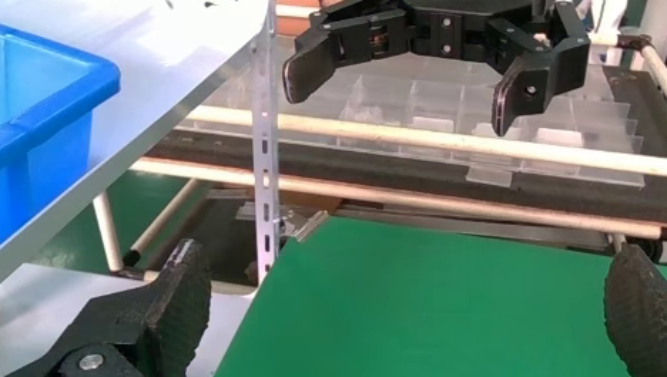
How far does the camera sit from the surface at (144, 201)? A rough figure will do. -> About 2.20 m
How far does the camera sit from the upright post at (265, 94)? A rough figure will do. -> About 0.69 m
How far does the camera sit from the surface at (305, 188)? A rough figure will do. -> About 1.04 m
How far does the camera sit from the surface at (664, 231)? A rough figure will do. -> About 0.93 m
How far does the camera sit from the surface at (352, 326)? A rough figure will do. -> About 0.67 m
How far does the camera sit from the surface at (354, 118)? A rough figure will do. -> About 1.11 m
